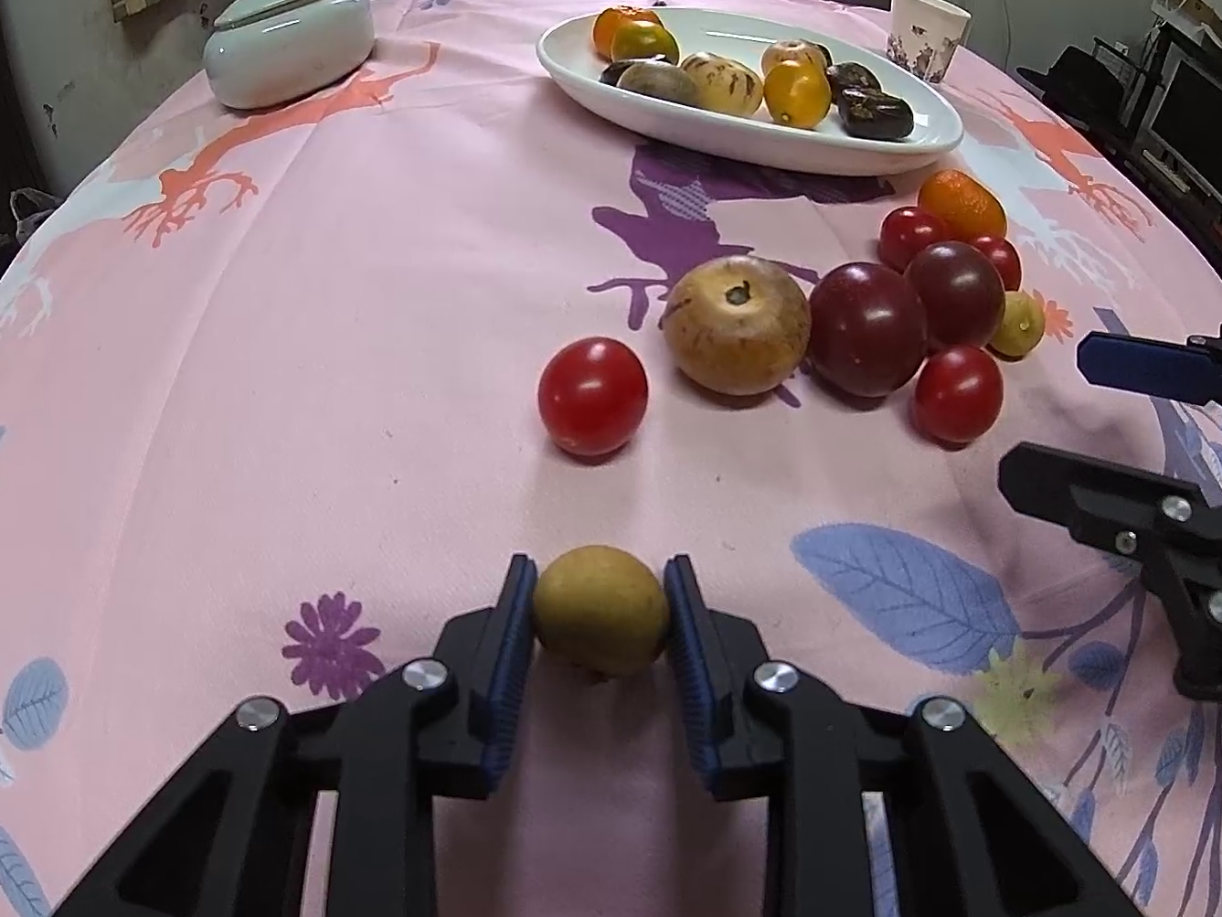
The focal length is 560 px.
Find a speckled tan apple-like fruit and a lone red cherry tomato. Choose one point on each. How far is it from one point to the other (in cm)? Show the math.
Speckled tan apple-like fruit: at (738, 325), depth ≈ 14.0 cm
Lone red cherry tomato: at (594, 396), depth ≈ 13.2 cm
Offset across the image ≈ 4.1 cm
Depth offset = 14.0 − 13.2 = 0.8 cm
Straight-line distance = √(offset across the image² + depth offset²) = √(4.1² + 0.8²) = 4.2 cm
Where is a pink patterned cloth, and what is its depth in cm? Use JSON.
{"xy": [279, 359], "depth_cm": 16.3}
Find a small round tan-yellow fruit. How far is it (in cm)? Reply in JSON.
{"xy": [600, 608], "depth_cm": 10.1}
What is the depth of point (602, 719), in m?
0.107
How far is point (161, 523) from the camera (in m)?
0.126
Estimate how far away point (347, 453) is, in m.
0.145
